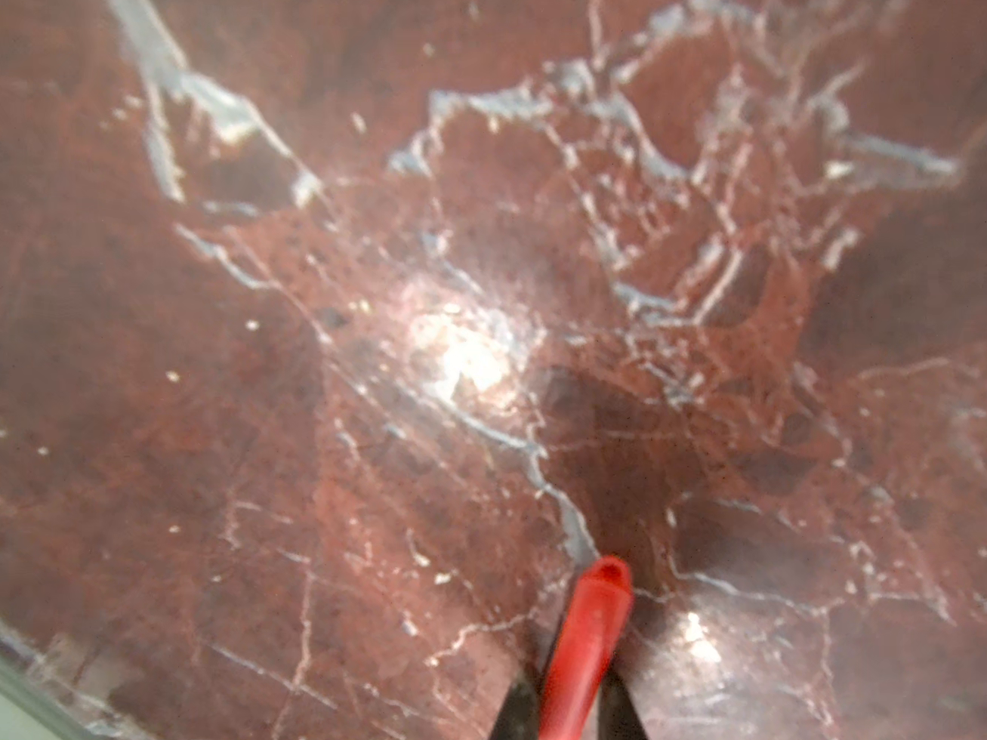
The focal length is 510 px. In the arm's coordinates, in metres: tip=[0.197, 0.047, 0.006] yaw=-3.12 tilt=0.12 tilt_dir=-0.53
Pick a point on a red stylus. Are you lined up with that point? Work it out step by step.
Red stylus: at (602, 596)
Where the gripper would land: (564, 694)
Offset right in the image ~ 0.007 m
Offset up in the image ~ 0.024 m
Image right, in the arm's axes = (cos(yaw), sin(yaw)) = (cos(-3.12), sin(-3.12)) = (-1.000, -0.022)
Image up, in the arm's axes = (-sin(yaw), cos(yaw)) = (0.022, -1.000)
Move = offset right * image right + offset up * image up = 0.007 * (-1.000, -0.022) + 0.024 * (0.022, -1.000) = (-0.006, -0.024) m
Target = tip + move = (0.197, 0.047) + (-0.006, -0.024) = (0.191, 0.023) m
Distance to move = sqrt((-0.006)**2 + (-0.024)**2) = 0.025 m
Lined up (within 0.02 m)? 0.025 >= 0.02, so no
